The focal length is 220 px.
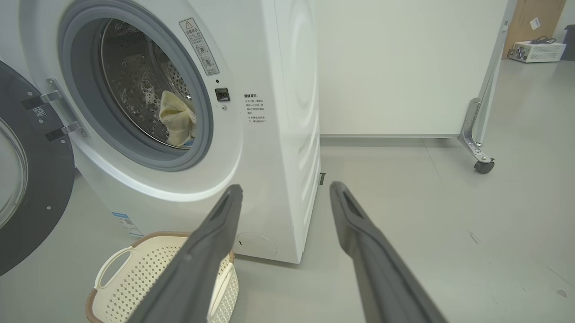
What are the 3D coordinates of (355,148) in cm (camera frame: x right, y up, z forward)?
(33.0, 5.9, 106.7)

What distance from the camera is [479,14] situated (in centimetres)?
70.7

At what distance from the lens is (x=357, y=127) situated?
39.75 inches

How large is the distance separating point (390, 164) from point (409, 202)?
22.5 cm

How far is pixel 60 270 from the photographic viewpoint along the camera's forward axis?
0.683 meters

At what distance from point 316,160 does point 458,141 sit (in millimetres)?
744

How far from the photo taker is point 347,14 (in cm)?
78.1

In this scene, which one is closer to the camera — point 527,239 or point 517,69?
point 527,239

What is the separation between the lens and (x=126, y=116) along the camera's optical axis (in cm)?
54.8

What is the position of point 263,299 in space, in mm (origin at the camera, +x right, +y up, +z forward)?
(-57, -336, 537)

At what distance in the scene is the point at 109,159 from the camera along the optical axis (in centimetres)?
54.5

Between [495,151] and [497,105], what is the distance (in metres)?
0.601

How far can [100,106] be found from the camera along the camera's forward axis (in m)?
0.491

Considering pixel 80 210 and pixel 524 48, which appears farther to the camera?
pixel 524 48

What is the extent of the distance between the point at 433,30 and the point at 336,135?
52.8 centimetres

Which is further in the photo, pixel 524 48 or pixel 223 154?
pixel 524 48

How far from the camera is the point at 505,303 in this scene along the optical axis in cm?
46.0
